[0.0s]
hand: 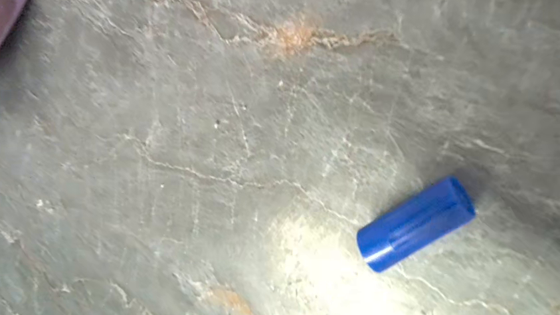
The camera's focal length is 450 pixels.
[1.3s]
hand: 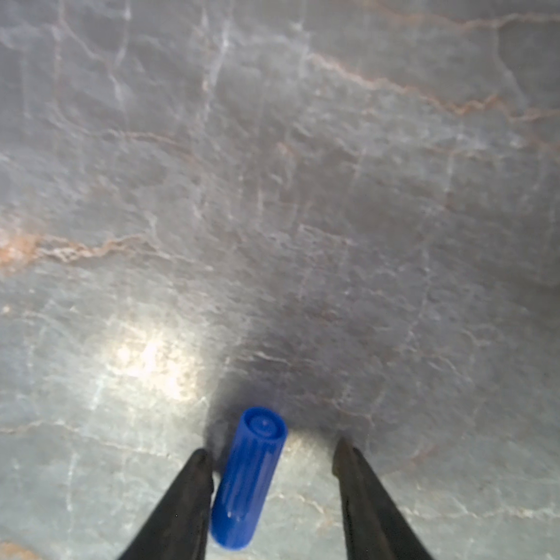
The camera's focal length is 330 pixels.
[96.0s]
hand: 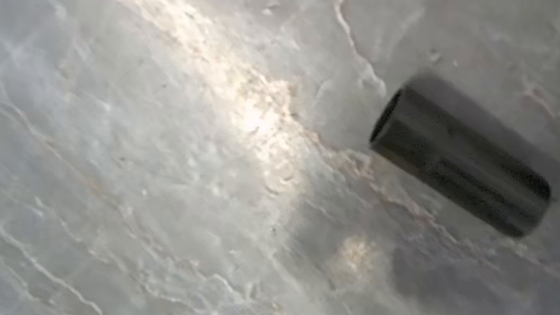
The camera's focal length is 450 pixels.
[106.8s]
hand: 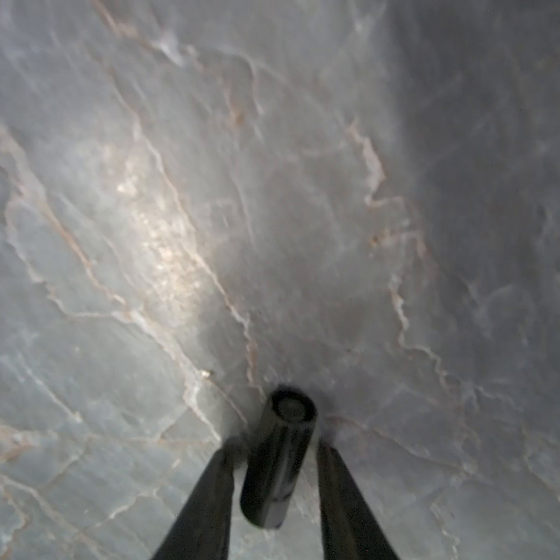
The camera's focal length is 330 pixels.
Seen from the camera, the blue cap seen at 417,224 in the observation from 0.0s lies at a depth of 13 cm.
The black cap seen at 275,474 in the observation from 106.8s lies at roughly 9 cm from the camera.
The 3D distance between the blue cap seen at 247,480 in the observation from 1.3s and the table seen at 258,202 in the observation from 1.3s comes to 7 cm.
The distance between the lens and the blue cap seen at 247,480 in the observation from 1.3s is 9 cm.
